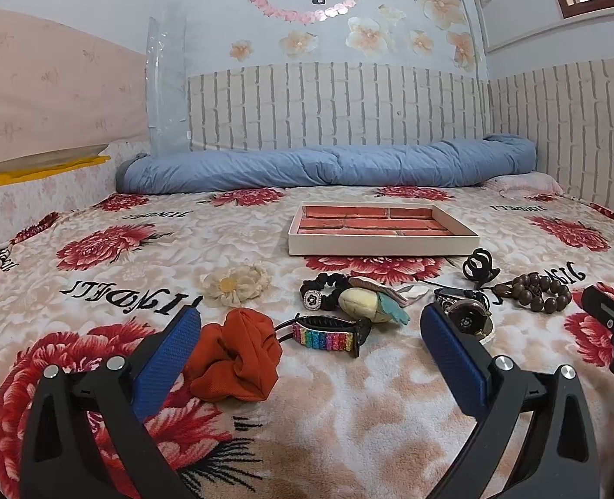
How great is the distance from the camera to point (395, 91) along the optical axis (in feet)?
4.05

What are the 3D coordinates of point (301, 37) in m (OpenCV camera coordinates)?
(-0.033, -1.145, 1.121)

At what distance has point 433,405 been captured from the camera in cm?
15.3

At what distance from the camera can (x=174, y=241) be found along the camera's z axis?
492mm

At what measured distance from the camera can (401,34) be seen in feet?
3.57

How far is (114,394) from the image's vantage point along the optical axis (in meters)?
0.05

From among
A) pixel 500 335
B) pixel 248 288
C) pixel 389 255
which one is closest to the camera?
pixel 500 335

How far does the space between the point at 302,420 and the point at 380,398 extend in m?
0.06

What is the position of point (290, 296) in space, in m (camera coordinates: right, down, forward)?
(-0.020, 0.057, 0.324)

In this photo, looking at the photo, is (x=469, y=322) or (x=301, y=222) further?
(x=301, y=222)

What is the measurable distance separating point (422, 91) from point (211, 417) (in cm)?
163.3

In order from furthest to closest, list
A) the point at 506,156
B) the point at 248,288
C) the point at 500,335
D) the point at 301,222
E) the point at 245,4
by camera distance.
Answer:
the point at 245,4
the point at 506,156
the point at 301,222
the point at 248,288
the point at 500,335

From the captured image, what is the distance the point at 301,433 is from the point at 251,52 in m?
1.59

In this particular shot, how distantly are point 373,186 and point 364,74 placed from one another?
0.73 m

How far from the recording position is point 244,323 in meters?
0.18

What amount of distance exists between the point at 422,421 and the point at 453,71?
1734 millimetres

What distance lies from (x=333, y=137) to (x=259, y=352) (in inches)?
53.60

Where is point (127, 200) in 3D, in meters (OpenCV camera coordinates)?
(-0.757, -0.192, 0.936)

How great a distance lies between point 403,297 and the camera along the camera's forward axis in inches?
11.29

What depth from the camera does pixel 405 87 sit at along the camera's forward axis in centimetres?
122.0

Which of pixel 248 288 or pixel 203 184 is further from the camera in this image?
pixel 203 184

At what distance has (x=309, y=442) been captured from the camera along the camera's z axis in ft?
0.45

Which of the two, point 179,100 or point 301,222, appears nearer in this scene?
point 301,222
